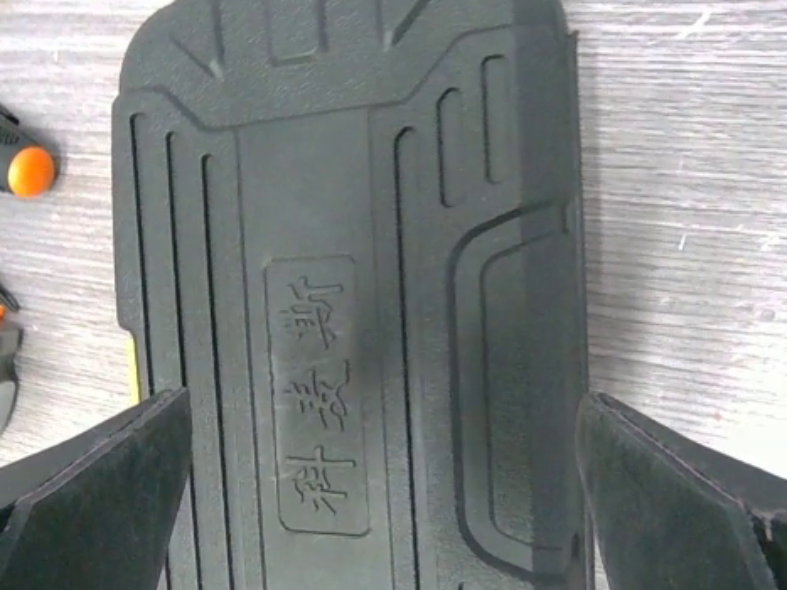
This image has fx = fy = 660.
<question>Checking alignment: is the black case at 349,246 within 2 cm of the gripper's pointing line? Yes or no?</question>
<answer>yes</answer>
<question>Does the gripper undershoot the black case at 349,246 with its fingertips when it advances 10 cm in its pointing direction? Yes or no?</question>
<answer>no</answer>
